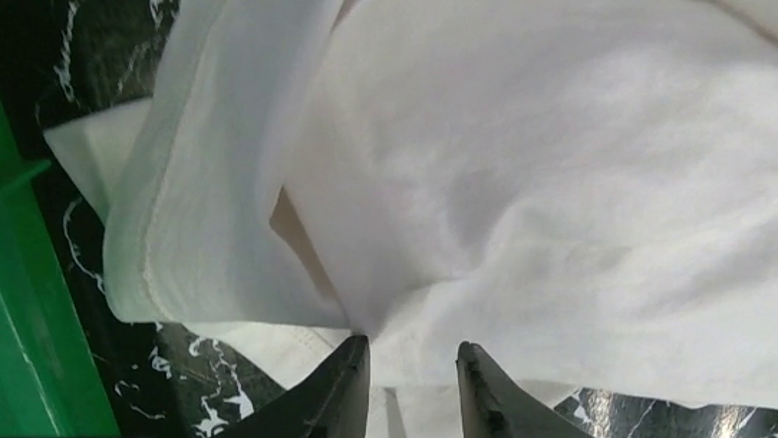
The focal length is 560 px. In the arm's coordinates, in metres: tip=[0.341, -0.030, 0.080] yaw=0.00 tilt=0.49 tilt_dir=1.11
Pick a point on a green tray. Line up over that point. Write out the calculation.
Green tray: pixel (27, 372)
Going straight down, the gripper lands at: (398, 315)
Gap right in the picture ≈ -0.096 m
Gap up in the picture ≈ 0.001 m
Picture right, in the arm's axes = (cos(yaw), sin(yaw)) = (cos(0.00), sin(0.00)) = (1.000, 0.000)
Picture up, in the arm's axes = (-sin(yaw), cos(yaw)) = (0.000, 1.000)
Move = gap right * picture right + gap up * picture up = -0.096 * (1.000, 0.000) + 0.001 * (0.000, 1.000) = (-0.096, 0.001) m
Goal = tip + move = (0.341, -0.030) + (-0.096, 0.001) = (0.245, -0.029) m
Length of the move = sqrt((-0.096)^2 + 0.001^2) = 0.096 m
Lined up to begin with (within 0.02 m)? 0.096 >= 0.02, so no
